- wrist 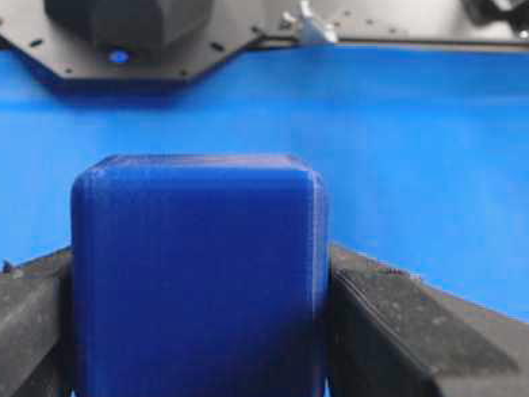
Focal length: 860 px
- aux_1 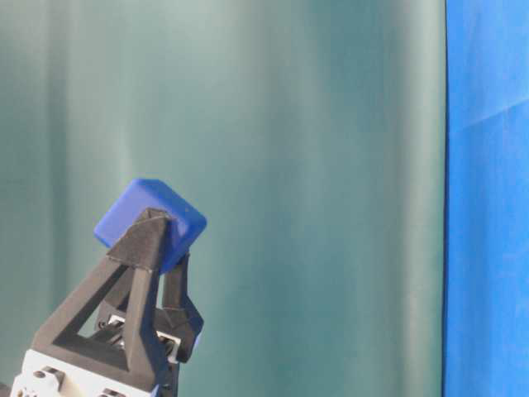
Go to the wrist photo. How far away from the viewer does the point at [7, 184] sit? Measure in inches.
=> 20.8 in
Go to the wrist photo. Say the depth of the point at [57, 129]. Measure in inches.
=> 22.3 in
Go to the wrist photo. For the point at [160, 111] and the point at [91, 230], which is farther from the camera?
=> The point at [160, 111]
